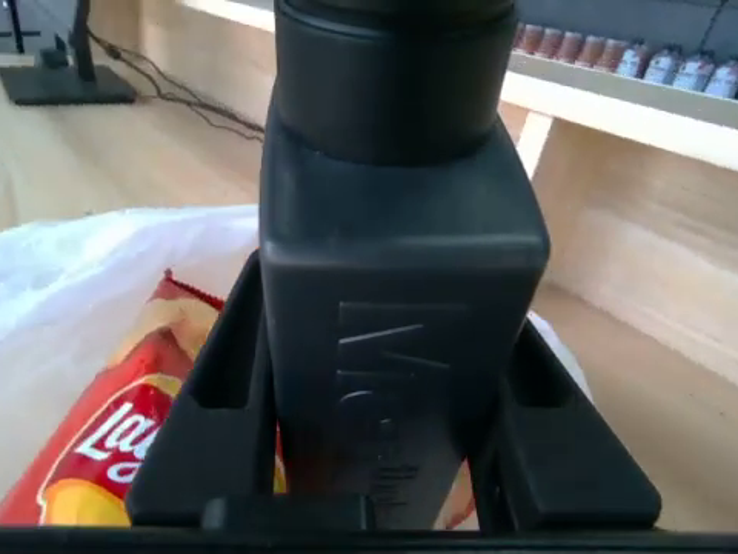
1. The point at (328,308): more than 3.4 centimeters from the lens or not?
Yes
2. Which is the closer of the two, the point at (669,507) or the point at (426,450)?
The point at (426,450)
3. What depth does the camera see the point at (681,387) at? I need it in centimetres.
About 37.5 centimeters
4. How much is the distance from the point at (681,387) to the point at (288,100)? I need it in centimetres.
About 40.2 centimeters
